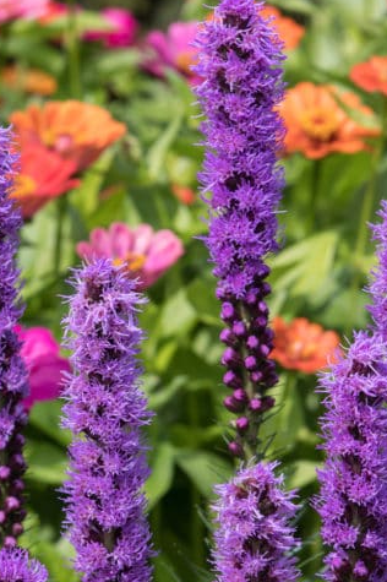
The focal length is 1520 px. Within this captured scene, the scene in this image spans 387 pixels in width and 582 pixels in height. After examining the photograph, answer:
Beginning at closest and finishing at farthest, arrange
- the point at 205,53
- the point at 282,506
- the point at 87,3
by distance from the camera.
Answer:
the point at 282,506, the point at 205,53, the point at 87,3

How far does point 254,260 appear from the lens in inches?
76.9

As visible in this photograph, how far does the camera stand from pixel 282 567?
1629 millimetres

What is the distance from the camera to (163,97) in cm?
408

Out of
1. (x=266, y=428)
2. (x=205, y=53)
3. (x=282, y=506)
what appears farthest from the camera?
(x=266, y=428)

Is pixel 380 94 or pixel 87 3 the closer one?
pixel 380 94

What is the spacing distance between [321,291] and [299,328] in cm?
35

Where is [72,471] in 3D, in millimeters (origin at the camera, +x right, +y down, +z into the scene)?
(-141, 211, 1773)

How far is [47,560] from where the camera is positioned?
2.55 metres

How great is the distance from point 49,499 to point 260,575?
1.46 m

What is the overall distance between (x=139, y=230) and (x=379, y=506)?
1.37 m

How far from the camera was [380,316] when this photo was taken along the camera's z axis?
186 cm

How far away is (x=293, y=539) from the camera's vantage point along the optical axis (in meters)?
1.63

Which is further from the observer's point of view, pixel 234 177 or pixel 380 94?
pixel 380 94

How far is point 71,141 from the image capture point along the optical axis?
2988 millimetres

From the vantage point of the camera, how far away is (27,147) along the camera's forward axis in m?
2.91

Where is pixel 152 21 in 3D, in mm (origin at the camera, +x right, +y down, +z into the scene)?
(-158, -1032, 5895)

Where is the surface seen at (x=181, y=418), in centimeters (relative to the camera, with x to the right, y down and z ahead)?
(-2, 27, 327)

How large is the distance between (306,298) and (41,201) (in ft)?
2.05

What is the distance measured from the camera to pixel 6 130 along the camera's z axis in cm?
185

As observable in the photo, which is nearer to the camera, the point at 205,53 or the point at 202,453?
the point at 205,53

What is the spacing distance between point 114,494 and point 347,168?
197 cm

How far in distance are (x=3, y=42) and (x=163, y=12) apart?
2.00 meters
